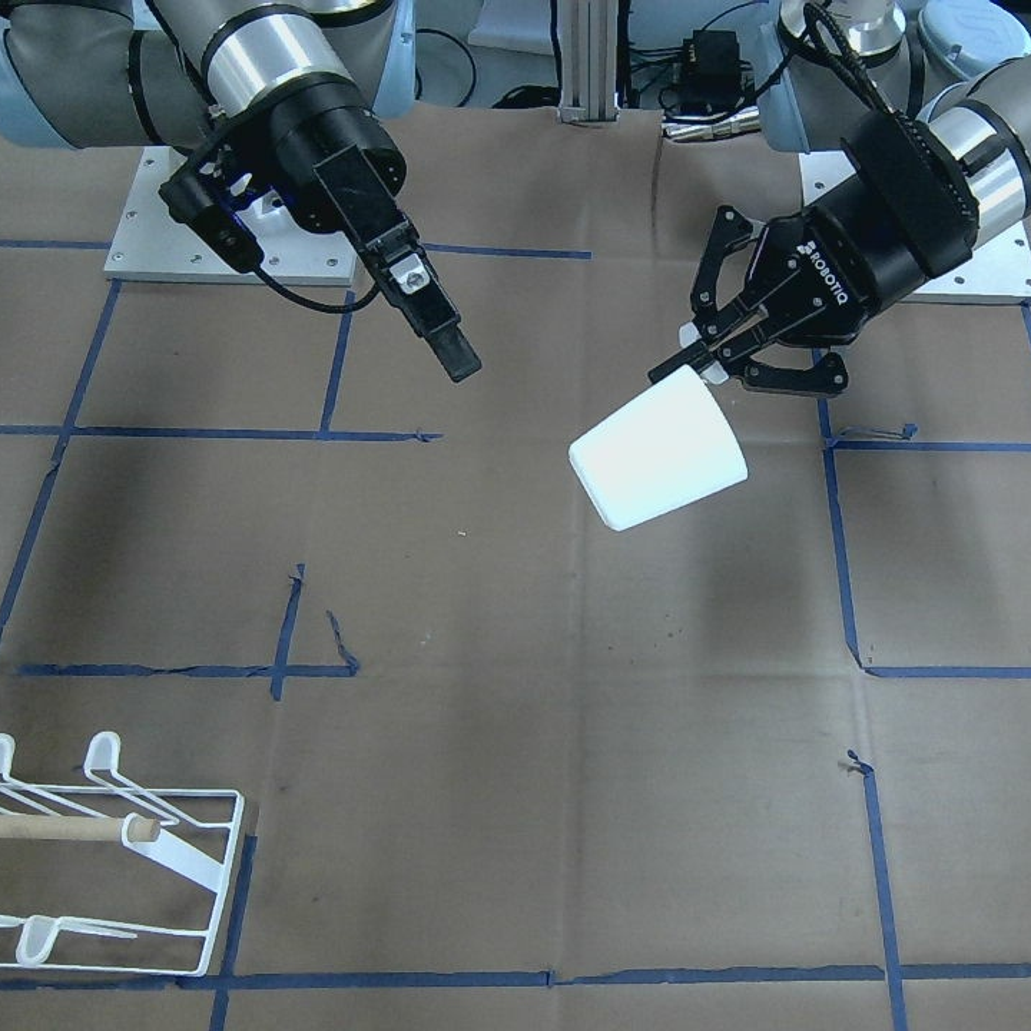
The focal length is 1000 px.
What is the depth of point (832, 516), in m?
0.943
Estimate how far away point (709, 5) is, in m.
2.404
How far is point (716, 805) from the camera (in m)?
0.803
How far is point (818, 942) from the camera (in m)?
0.754
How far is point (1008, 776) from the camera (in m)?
0.827
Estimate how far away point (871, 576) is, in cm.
91.2
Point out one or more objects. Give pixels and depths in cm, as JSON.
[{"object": "white wire cup rack", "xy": [161, 904], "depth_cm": 74.5}]
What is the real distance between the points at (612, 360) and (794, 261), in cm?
47.9
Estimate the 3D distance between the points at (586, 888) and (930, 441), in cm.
53.5
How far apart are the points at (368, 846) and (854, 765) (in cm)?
39.3
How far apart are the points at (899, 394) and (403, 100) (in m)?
0.567
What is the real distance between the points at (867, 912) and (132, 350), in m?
0.864
